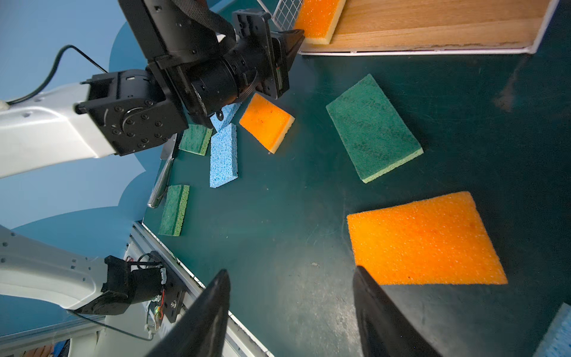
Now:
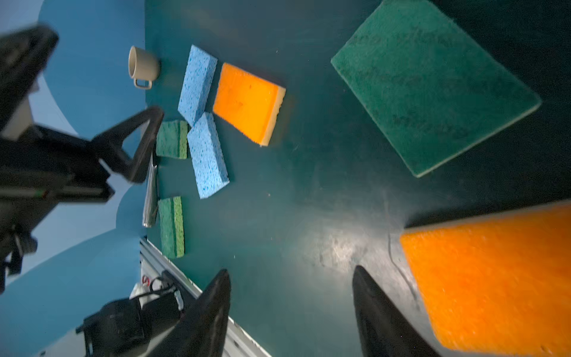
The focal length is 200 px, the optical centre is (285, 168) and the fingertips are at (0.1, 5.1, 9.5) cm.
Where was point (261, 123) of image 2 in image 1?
[273, 137]
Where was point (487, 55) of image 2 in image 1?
[401, 120]
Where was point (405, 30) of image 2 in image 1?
[367, 99]
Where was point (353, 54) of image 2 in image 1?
[338, 105]
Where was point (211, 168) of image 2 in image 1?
[225, 164]
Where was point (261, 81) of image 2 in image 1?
[279, 109]
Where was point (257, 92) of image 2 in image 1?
[275, 116]
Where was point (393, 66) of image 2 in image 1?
[358, 116]
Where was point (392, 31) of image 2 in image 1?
[360, 98]
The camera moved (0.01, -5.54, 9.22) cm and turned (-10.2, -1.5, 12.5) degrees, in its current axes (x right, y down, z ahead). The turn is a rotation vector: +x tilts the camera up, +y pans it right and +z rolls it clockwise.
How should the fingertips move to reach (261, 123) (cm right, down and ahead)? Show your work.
Match in image 1: (273, 137)
Lens distortion: small
Without the rotation = (273, 137) rotated by (10.2, 1.5, -12.5) degrees = (267, 102)
Parallax in y = 102 - 123 = -21 px
Pixels from centre = 102 - 168 = -66 px
Depth = (focal length · move down - pixels from centre · move ahead) / parallax = (200 · (-5.54) - (-66) · 9.22) / (-21) = (-1108 - (-608.52)) / (-21) = -499.48 / (-21) = 23.8 cm
Right of the camera ≈ -2.9 cm
Down from the camera ≈ -5.0 cm
Offset = (right, down, depth) - fingertips = (-2.9, -5.0, 23.8) - (0.1, 5.1, 9.5) = (-3.0, -10.1, 14.3) cm
Is that point where the fingertips would close? no
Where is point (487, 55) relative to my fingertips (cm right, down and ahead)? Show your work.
Match in image 1: (401, 120)
Lens distortion: small
Without the rotation = (401, 120) rotated by (10.2, 1.5, -12.5) degrees = (399, 52)
Parallax in x = 399 - 487 = -88 px
Pixels from centre = 399 - 285 = 114 px
Depth = (focal length · move right - pixels from centre · move ahead) / parallax = (200 · 0.01 - 114 · 9.22) / (-88) = (2 - 1051.08) / (-88) = -1049.08 / (-88) = 11.9 cm
Right of the camera ≈ 12.1 cm
Down from the camera ≈ -6.2 cm
Offset = (right, down, depth) - fingertips = (12.1, -6.2, 11.9) - (0.1, 5.1, 9.5) = (12.0, -11.3, 2.4) cm
Is that point where the fingertips would close? no
